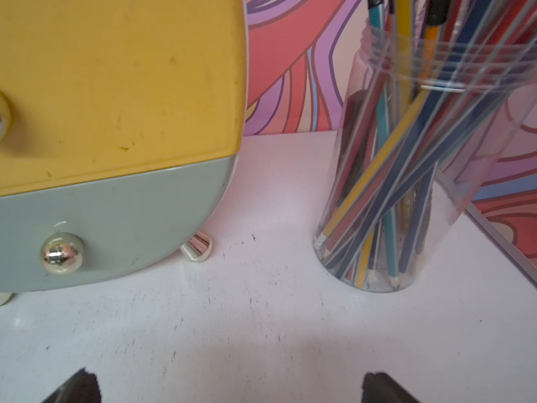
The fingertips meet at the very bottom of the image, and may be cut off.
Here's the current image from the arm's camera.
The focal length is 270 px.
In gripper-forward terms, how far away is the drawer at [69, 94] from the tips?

66 mm.

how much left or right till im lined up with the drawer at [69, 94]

Left 72 mm.

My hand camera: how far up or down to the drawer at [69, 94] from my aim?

Up 84 mm.

